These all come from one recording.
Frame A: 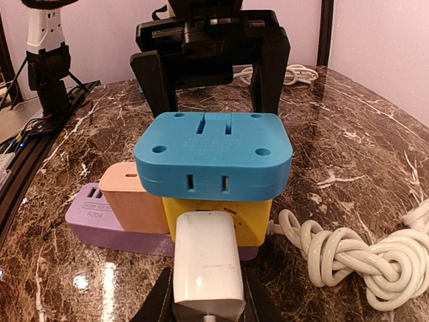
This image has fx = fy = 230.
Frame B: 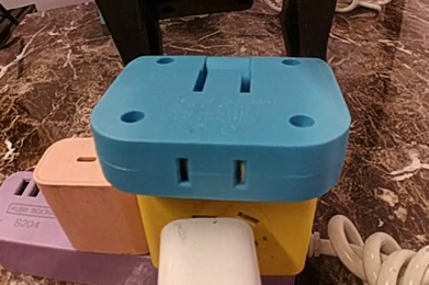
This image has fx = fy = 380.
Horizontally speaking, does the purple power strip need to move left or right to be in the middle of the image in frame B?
Right.
